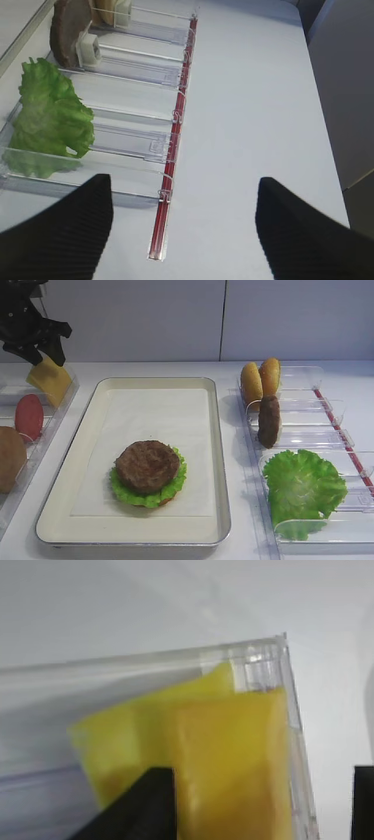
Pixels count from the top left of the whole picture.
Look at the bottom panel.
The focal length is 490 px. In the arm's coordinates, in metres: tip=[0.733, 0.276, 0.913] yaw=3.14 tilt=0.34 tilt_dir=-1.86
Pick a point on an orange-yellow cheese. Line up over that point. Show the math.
Orange-yellow cheese: pixel (230, 773)
Going straight down, the gripper lands at: (261, 795)
Offset right in the image ≈ -0.008 m
Offset up in the image ≈ 0.007 m
Image right, in the arm's axes = (cos(yaw), sin(yaw)) = (cos(3.14), sin(3.14)) = (-1.000, 0.002)
Image up, in the arm's axes = (-sin(yaw), cos(yaw)) = (-0.002, -1.000)
Move = offset right × image right + offset up × image up = -0.008 × (-1.000, 0.002) + 0.007 × (-0.002, -1.000) = (0.008, -0.007) m
Goal = tip + move = (0.733, 0.276) + (0.008, -0.007) = (0.741, 0.269) m
Length of the move = √(0.008² + (-0.007)²) = 0.011 m
Already lined up (within 0.02 m)? 0.011 < 0.02, so yes
